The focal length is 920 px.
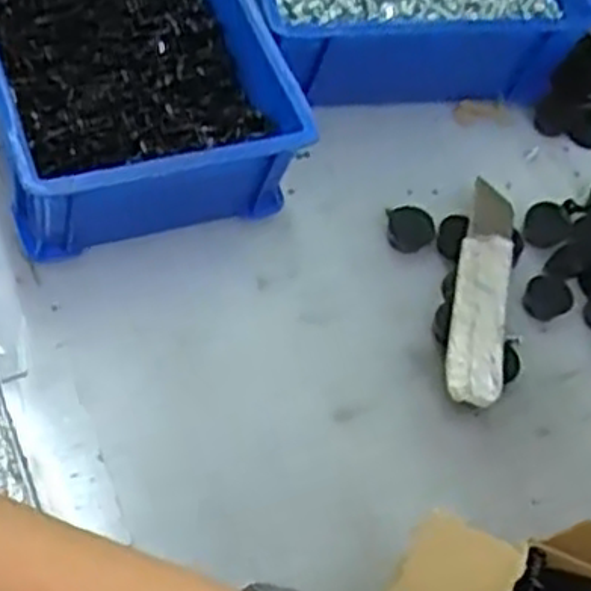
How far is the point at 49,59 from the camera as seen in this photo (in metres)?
0.472

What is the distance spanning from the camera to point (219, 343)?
455 mm

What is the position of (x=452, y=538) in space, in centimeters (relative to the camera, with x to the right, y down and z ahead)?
(6.0, 9.4, 35.6)

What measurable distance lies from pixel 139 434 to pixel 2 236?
0.125 m

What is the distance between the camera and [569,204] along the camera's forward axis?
55.1 cm

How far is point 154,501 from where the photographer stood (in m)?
0.408

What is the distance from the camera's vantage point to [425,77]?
553 millimetres

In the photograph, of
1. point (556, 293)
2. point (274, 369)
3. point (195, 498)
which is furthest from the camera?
point (556, 293)

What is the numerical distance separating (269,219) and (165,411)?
13.0cm

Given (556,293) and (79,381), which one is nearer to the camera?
(79,381)

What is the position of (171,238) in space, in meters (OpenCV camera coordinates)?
(-0.065, -0.030, 0.482)

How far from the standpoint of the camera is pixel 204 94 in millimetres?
487

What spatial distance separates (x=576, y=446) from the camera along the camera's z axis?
0.480 m

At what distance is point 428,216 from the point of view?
1.711ft

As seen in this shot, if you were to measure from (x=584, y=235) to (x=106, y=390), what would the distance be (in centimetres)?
28.3

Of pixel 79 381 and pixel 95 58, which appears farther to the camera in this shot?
pixel 95 58

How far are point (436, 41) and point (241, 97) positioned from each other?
11.3cm

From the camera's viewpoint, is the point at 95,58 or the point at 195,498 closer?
the point at 195,498

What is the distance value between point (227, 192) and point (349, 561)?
0.631 ft

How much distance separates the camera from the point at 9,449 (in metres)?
0.399

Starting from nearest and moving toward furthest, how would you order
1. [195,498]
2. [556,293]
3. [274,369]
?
[195,498]
[274,369]
[556,293]

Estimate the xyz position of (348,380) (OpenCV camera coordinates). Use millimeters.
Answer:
(26, 43, 468)

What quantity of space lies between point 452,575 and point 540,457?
141 mm
